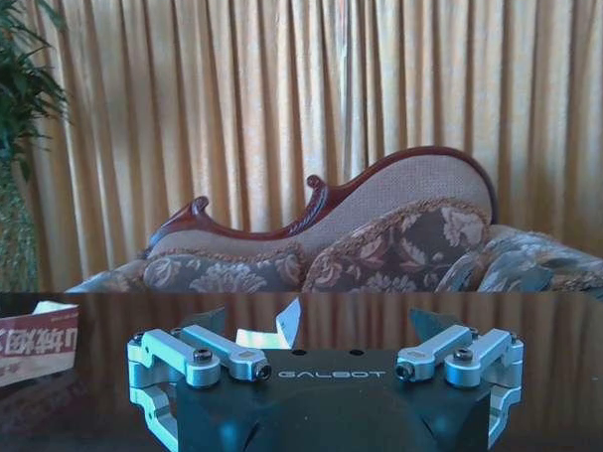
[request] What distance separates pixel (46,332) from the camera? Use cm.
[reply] 43.1
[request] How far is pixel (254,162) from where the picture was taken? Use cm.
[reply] 234.7
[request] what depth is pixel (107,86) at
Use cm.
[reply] 239.1
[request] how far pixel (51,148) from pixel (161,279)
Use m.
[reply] 1.521
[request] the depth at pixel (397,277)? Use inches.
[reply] 59.0
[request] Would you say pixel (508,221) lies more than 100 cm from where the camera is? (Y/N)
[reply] Y
